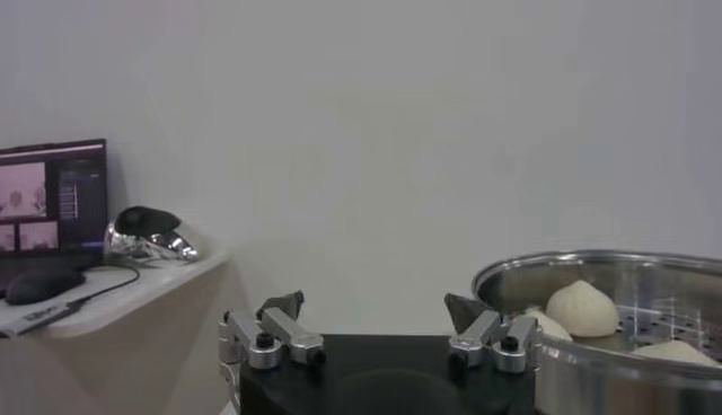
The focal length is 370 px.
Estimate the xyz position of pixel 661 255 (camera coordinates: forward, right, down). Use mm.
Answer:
(447, 364, 56)

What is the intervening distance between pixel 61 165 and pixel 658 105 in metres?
1.18

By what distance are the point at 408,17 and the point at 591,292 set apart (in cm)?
54.6

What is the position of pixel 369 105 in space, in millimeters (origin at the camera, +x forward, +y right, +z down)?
(710, 13, -198)

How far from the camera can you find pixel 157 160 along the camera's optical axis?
2.634ft

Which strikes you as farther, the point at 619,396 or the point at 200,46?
the point at 200,46

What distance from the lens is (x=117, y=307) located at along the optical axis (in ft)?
1.66

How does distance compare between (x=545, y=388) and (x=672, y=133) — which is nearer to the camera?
(x=545, y=388)

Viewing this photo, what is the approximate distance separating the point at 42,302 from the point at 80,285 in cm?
6.7

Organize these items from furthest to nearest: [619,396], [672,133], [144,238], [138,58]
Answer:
[138,58] → [144,238] → [672,133] → [619,396]

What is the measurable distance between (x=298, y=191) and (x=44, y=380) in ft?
2.70

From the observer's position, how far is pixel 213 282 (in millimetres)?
804

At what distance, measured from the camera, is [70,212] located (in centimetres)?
80.9

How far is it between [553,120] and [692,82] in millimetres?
213

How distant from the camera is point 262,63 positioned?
2.429ft

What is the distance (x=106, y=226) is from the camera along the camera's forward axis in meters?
0.80

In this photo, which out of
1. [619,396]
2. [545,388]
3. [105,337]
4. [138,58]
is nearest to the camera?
[619,396]

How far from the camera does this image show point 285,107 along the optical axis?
74.0cm

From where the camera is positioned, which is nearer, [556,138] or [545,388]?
[545,388]

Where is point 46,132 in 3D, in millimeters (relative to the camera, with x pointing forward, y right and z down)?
(848, -730, -177)

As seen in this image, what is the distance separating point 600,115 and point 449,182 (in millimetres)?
279

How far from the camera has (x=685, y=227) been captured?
2.047ft

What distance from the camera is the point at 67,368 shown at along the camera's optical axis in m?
0.90
